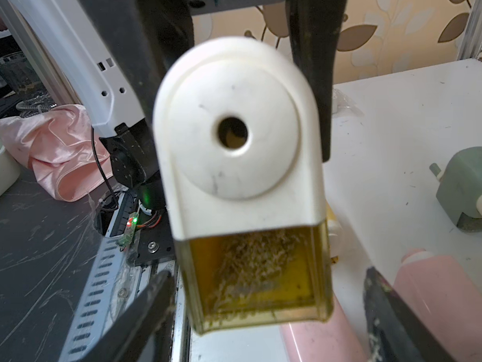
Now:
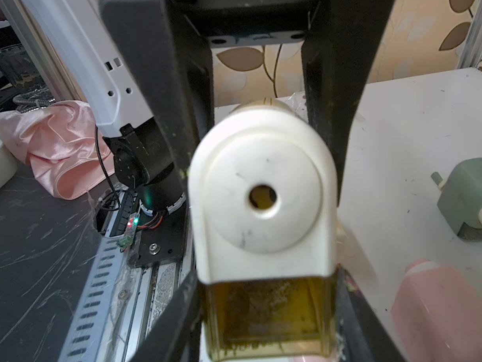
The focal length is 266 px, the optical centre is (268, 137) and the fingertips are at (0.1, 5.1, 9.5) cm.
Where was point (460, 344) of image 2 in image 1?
[456, 331]
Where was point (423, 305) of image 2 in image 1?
[418, 294]
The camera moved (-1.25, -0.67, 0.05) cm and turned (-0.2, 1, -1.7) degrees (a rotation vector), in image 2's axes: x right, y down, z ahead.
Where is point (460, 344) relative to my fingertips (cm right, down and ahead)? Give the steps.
Same point in image 1: (456, 331)
Lens distortion: small
With the camera's turn undone = (456, 331) rotated by (0.2, -1, 1.7) degrees = (443, 333)
Shift in x = 443 - 460 = -17 px
Pixels from centre = 443 - 268 = 175 px
Depth = (focal length * move right - pixels from centre * move ahead) / shift = (266 * (-1.25) - 175 * 0.05) / (-17) = (-332.5 - 8.75) / (-17) = -341.25 / (-17) = 20.1 cm
Right of the camera: about 14.5 cm
Down from the camera: about 14.6 cm
Offset = (right, down, depth) - fingertips = (14.5, 14.6, 20.1) - (0.1, 5.1, 9.5) = (14.4, 9.5, 10.6) cm
Between the fingers? no
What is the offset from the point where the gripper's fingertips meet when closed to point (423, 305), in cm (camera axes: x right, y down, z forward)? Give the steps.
Same point in image 1: (418, 294)
Lens distortion: small
With the camera's turn undone = (418, 294) rotated by (0.2, -1, 1.7) degrees = (407, 296)
Shift in x = 407 - 423 = -16 px
Pixels from centre = 407 - 268 = 139 px
Depth = (focal length * move right - pixels from centre * move ahead) / shift = (266 * (-1.25) - 139 * 0.05) / (-16) = (-332.5 - 6.95) / (-16) = -339.45 / (-16) = 21.2 cm
Right of the camera: about 12.4 cm
Down from the camera: about 12.5 cm
Offset = (right, down, depth) - fingertips = (12.4, 12.5, 21.2) - (0.1, 5.1, 9.5) = (12.3, 7.4, 11.7) cm
Between the fingers? no
